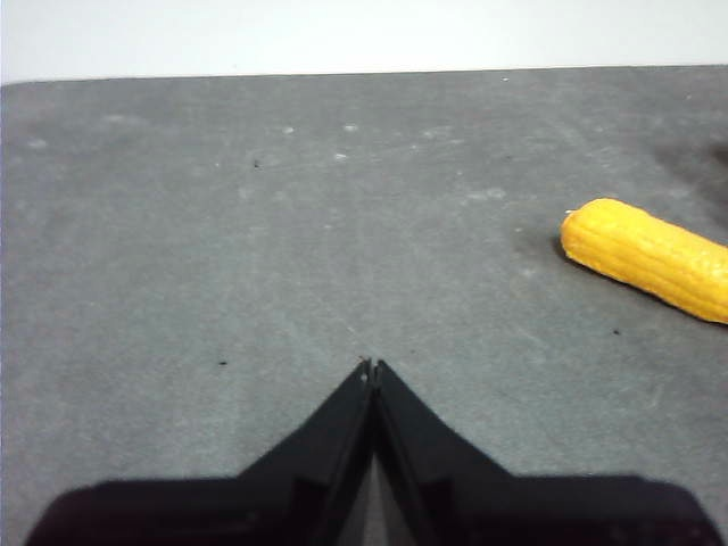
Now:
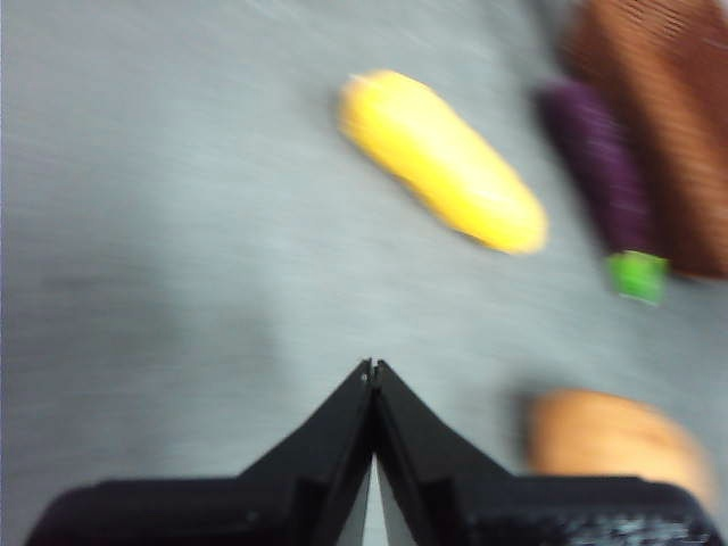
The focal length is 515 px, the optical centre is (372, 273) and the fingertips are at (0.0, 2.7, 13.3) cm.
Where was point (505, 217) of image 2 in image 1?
out of view
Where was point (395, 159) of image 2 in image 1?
[616, 266]
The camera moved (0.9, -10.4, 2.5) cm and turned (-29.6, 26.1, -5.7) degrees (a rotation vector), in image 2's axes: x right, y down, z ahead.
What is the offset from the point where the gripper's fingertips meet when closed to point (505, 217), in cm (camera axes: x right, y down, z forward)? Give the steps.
Same point in image 1: out of view, so can't triangulate
Depth by eye ~ 29.3 cm
Right of the camera = (x - centre x) * depth / focal length = (505 - 372) * 29.3 / 515 = 7.6 cm
Down from the camera = (y - centre y) * depth / focal length = (217 - 273) * 29.3 / 515 = -3.2 cm
From the fingertips = (right, down, depth) - fingertips = (7.6, -3.2, 29.3) - (0.0, 2.7, 13.3) = (7.6, -5.9, 16.0) cm
Between the fingers? no
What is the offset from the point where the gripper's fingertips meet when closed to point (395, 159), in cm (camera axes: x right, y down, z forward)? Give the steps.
Same point in image 1: (616, 266)
Lens distortion: small
Without the rotation = (616, 266) rotated by (29.6, -26.1, 5.7) degrees = (389, -1)
Shift in y = -1 - 159 = -160 px
Pixels from centre = -1 - 273 = -274 px
Depth = (focal length * move down - pixels from centre * move ahead) / shift = (515 * (-10.4) - (-274) * 2.5) / (-160) = (-5356 - (-685)) / (-160) = -4671 / (-160) = 29.2 cm
Right of the camera = (x - centre x) * depth / focal length = (395 - 372) * 29.2 / 515 = 1.3 cm
Down from the camera = (y - centre y) * depth / focal length = (159 - 273) * 29.2 / 515 = -6.5 cm
From the fingertips = (right, down, depth) - fingertips = (1.3, -6.5, 29.2) - (0.0, 2.7, 13.3) = (1.3, -9.2, 15.9) cm
Between the fingers? no
